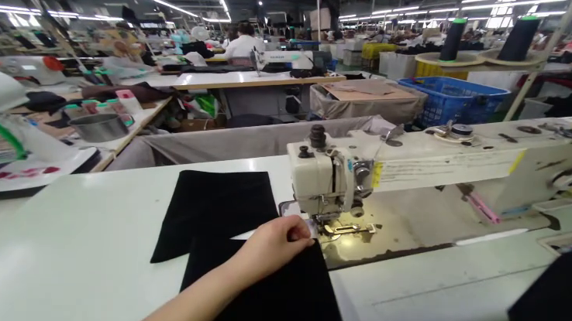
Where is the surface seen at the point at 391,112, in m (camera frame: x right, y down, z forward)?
(0.619, -0.380, 1.324)

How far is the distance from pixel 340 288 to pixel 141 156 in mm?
930

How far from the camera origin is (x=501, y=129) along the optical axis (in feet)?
0.982

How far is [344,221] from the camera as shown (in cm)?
42.8

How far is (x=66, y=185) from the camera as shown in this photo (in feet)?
2.265

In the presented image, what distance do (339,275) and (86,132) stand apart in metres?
1.089

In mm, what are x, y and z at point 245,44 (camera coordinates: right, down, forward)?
(-413, -1614, 2586)

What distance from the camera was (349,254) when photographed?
367 millimetres

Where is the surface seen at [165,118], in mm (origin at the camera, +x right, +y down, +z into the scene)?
(-746, -356, 1680)

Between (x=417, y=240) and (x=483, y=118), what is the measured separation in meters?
1.731

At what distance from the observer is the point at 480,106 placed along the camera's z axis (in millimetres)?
1316

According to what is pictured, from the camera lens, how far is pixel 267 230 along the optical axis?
352 millimetres

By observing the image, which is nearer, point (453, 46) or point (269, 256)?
point (269, 256)

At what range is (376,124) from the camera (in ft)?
3.368

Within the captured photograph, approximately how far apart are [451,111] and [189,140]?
1.482 m

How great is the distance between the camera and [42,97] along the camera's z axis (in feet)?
4.634

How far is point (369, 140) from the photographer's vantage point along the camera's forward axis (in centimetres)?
30.1

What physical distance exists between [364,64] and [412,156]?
676.9cm

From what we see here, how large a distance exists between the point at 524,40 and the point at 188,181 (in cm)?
84.2
